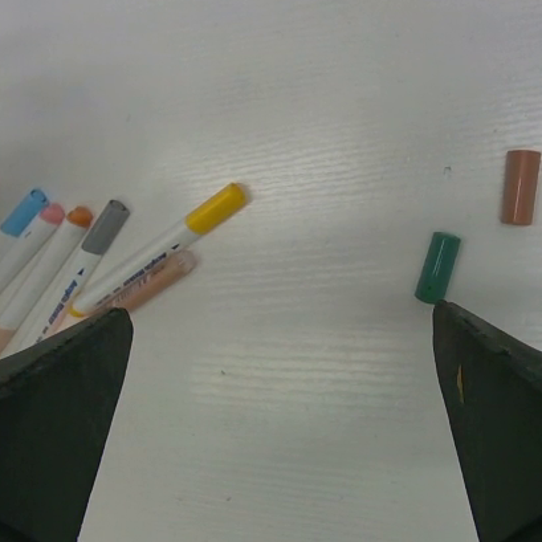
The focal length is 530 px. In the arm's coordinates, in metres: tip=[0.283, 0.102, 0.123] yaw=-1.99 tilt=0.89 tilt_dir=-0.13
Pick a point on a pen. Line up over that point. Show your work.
Pen: pixel (229, 199)
Spot straight below the gripper: (359, 283)
Offset right in the picture ≈ -0.062 m
Offset up in the picture ≈ 0.040 m
Picture right, in the arm's axes = (cos(yaw), sin(yaw)) = (cos(-1.99), sin(-1.99)) = (-0.407, -0.913)
Picture up, in the arm's axes = (-sin(yaw), cos(yaw)) = (0.913, -0.407)
Move = offset right · picture right + offset up · picture up = -0.062 · (-0.407, -0.913) + 0.040 · (0.913, -0.407) = (0.062, 0.040) m
Goal = tip + move = (0.283, 0.102) + (0.062, 0.040) = (0.345, 0.142) m
Length of the move = √(0.062² + 0.040²) = 0.074 m
Lined up already (within 0.02 m)? 0.074 ≥ 0.02, so no
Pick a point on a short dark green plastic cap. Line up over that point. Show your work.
Short dark green plastic cap: pixel (437, 268)
Spot straight below the gripper: (359, 283)
Offset right in the picture ≈ 0.035 m
Offset up in the picture ≈ 0.007 m
Picture right, in the arm's axes = (cos(yaw), sin(yaw)) = (cos(-1.99), sin(-1.99)) = (-0.407, -0.913)
Picture up, in the arm's axes = (-sin(yaw), cos(yaw)) = (0.913, -0.407)
Move = offset right · picture right + offset up · picture up = 0.035 · (-0.407, -0.913) + 0.007 · (0.913, -0.407) = (-0.008, -0.035) m
Goal = tip + move = (0.283, 0.102) + (-0.008, -0.035) = (0.275, 0.067) m
Length of the move = √((-0.008)² + (-0.035)²) = 0.036 m
Lined up already (within 0.02 m)? 0.036 ≥ 0.02, so no
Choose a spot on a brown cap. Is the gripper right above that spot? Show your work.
Brown cap: pixel (524, 162)
Spot straight below the gripper: (359, 283)
Offset right in the picture ≈ 0.069 m
Offset up in the picture ≈ 0.051 m
Picture right, in the arm's axes = (cos(yaw), sin(yaw)) = (cos(-1.99), sin(-1.99)) = (-0.407, -0.913)
Picture up, in the arm's axes = (-sin(yaw), cos(yaw)) = (0.913, -0.407)
Move = offset right · picture right + offset up · picture up = 0.069 · (-0.407, -0.913) + 0.051 · (0.913, -0.407) = (0.018, -0.084) m
Goal = tip + move = (0.283, 0.102) + (0.018, -0.084) = (0.301, 0.018) m
Length of the move = √(0.018² + (-0.084)²) = 0.086 m
Lined up (within 0.02 m)? 0.086 ≥ 0.02, so no
